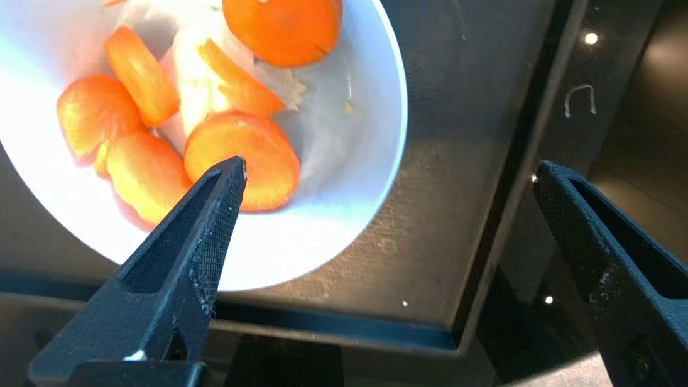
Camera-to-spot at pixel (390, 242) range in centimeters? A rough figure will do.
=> 18
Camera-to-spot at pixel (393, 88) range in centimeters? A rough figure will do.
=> 12
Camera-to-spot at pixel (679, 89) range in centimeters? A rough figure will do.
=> 16
